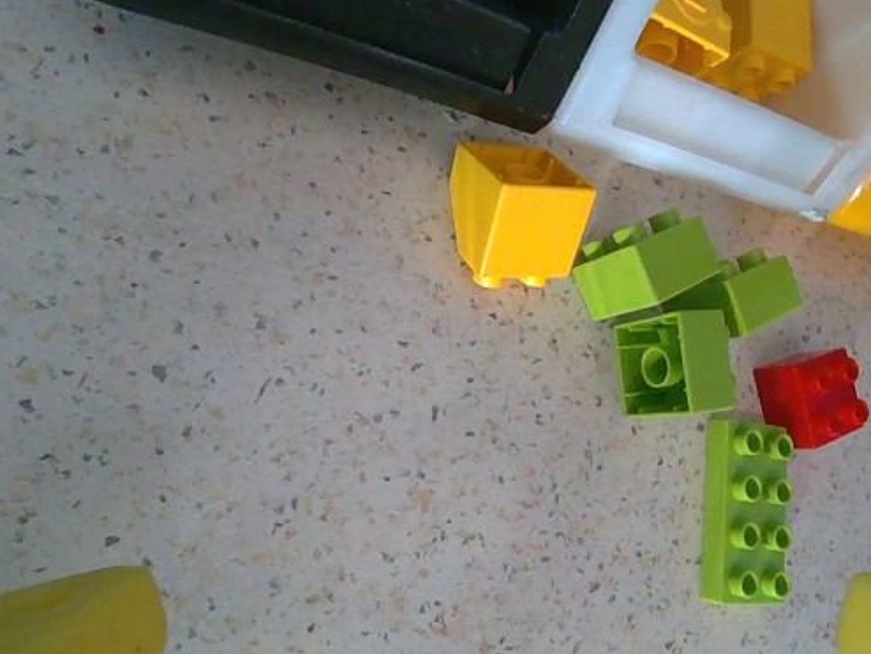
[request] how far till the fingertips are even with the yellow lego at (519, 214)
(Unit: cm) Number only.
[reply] 11.8
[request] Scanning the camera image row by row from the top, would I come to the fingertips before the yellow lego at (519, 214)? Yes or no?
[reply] No
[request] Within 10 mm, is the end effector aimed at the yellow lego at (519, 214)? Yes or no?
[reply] No
